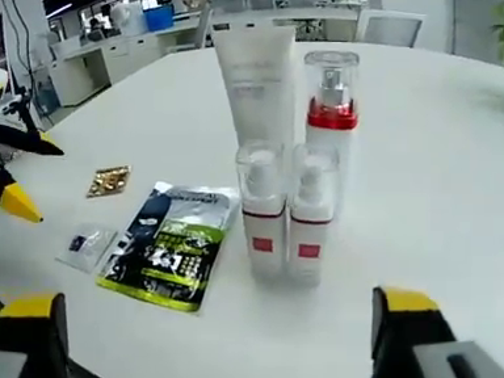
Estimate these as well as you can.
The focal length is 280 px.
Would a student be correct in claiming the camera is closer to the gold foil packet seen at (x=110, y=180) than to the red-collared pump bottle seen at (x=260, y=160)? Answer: No
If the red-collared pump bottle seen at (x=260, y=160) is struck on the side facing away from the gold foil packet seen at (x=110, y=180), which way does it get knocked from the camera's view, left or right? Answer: Left
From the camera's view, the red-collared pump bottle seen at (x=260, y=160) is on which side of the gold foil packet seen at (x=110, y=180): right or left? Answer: Right
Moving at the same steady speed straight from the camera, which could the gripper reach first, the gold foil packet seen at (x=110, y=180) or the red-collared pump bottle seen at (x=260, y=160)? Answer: The red-collared pump bottle
